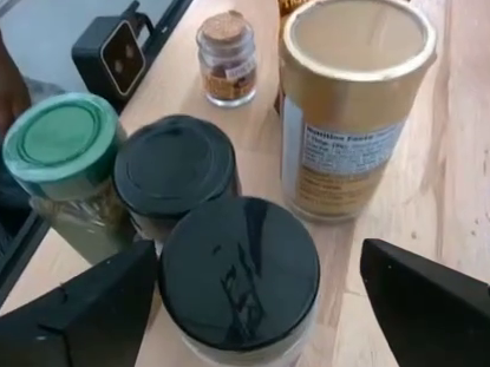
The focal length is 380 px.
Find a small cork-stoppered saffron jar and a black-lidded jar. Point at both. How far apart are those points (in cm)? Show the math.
Small cork-stoppered saffron jar: at (224, 32), depth ≈ 25.2 cm
Black-lidded jar: at (175, 168), depth ≈ 13.1 cm
Offset across the image ≈ 9.8 cm
Depth offset = 25.2 − 13.1 = 12.1 cm
Distance = √(offset across the image² + depth offset²) = √(9.8² + 12.1²) = 15.6 cm
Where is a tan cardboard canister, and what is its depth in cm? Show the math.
Position in the image: (358, 37)
Edges: (281, 105), (411, 105)
Size in pixels = 411 − 281 = 130 px
Real size ≈ 5.4 cm
Depth = focal length × real size ÷ size in pixels = 380 × 5.4 ÷ 130 = 15.8 cm
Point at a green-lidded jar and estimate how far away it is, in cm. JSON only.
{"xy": [65, 138], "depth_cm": 14.6}
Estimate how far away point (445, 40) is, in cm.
30.4
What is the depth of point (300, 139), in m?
0.18
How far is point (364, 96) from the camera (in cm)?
14.3
